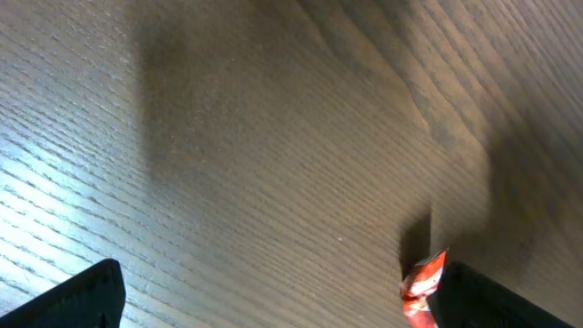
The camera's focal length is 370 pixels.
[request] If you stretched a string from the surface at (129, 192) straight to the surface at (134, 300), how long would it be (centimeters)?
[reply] 5.7 cm.
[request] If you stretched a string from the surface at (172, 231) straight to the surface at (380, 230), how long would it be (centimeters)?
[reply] 12.5 cm.
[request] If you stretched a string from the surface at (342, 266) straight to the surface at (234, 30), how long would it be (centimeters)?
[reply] 15.0 cm.
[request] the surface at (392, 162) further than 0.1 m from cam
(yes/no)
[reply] Yes.
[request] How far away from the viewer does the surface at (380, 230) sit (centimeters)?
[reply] 23.4 cm.
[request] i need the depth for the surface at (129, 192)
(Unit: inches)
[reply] 6.9 in.
